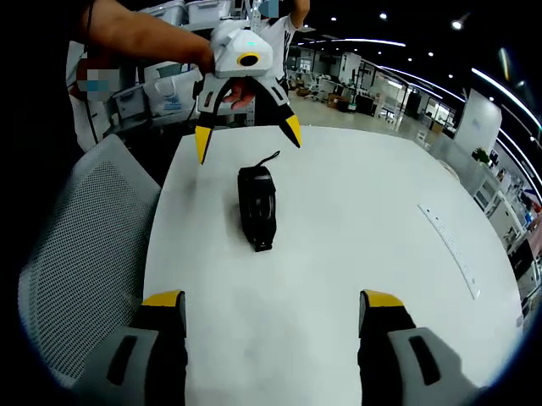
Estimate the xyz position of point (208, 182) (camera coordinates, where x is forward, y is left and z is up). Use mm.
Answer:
(337, 129, 54)

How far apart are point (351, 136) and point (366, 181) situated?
11.66 inches

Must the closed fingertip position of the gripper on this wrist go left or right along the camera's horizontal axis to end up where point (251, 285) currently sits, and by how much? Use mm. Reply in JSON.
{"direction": "left", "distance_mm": 31}

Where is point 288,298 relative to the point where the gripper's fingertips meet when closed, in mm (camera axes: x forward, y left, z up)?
(73, -14, -46)

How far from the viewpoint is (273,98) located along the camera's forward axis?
224 millimetres

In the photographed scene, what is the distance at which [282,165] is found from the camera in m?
0.395

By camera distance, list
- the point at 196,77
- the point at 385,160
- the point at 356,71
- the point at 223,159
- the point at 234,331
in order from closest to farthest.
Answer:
the point at 234,331
the point at 223,159
the point at 385,160
the point at 196,77
the point at 356,71

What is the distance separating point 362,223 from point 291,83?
5.500m

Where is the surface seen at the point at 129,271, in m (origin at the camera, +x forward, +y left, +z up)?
(0.195, 0.221, -0.095)

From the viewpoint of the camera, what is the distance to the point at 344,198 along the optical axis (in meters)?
0.333

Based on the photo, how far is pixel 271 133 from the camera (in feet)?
1.726

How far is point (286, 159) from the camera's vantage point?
41.5cm

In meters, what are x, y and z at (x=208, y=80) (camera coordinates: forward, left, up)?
(0.191, 0.091, 0.180)

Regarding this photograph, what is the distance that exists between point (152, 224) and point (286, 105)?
1.026 feet

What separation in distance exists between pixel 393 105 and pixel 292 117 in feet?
18.922

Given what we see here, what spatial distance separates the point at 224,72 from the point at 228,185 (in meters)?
0.207

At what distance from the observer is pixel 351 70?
3.715 m

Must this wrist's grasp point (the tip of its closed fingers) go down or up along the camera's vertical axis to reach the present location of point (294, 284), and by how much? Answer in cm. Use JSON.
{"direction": "down", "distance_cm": 3.3}

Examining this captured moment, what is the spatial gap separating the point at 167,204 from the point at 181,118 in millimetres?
776

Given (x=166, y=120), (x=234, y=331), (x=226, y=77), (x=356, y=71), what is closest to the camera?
(x=234, y=331)

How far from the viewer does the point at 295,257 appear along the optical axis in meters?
0.239

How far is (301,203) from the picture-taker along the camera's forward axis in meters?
0.314

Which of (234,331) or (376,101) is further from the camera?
(376,101)

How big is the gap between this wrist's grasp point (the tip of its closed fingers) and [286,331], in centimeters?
8.8

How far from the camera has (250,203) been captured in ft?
0.704

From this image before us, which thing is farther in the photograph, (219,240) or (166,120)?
(166,120)

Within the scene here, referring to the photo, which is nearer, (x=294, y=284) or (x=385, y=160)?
(x=294, y=284)
